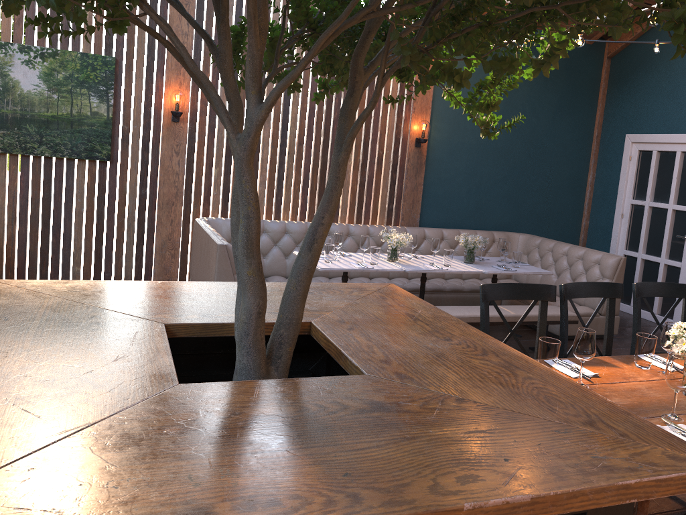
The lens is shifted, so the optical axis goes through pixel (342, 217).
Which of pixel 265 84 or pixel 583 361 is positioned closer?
pixel 265 84

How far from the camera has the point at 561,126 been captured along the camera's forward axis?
7692mm

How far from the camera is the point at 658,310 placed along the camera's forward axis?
6.98 m

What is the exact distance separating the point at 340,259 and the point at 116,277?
233 cm

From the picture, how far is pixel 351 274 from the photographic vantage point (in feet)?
21.4

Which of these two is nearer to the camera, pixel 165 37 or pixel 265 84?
pixel 265 84

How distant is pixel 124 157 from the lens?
584 cm

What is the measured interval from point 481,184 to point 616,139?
191cm

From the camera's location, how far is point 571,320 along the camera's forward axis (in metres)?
5.35

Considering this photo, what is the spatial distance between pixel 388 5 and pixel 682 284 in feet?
9.41

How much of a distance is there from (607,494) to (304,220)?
549 centimetres

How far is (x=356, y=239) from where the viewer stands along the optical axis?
21.5 feet

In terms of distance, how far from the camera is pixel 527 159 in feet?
24.9

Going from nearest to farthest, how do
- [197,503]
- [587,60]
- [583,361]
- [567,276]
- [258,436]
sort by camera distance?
1. [197,503]
2. [258,436]
3. [583,361]
4. [567,276]
5. [587,60]

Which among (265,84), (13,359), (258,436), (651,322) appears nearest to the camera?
(258,436)

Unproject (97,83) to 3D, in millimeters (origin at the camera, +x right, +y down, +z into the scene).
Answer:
(-2322, -1266, 5606)

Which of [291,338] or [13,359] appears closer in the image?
[13,359]

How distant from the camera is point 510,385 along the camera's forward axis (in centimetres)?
170

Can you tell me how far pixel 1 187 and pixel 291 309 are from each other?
4.79 meters

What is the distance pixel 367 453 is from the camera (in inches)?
48.4

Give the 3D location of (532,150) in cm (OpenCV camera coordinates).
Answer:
(242, -86, 758)

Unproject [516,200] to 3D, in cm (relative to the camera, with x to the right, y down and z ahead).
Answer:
(223, -22, 760)

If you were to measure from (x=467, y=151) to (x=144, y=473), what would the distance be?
6571 mm
